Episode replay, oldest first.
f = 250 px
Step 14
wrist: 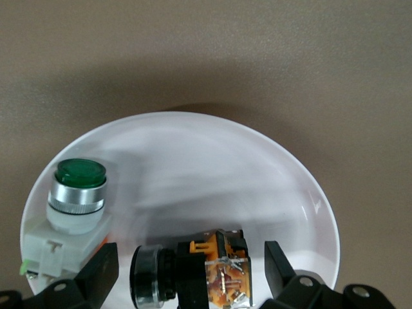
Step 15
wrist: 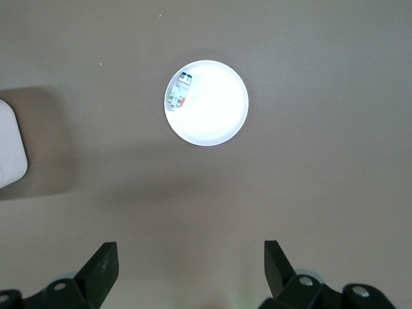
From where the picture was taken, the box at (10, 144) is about 53.4 centimetres away.
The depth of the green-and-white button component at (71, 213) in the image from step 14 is 12.6 centimetres.
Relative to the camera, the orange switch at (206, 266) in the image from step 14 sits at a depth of 14.1 centimetres.
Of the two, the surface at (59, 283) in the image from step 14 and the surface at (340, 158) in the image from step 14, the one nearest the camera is the surface at (59, 283) in the image from step 14.
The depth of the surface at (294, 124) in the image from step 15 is 56.6 centimetres.
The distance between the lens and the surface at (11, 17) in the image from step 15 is 53.5 centimetres.
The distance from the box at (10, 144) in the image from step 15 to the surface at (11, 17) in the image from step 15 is 27.7 centimetres.
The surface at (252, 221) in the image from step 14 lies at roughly 15.8 centimetres from the camera.
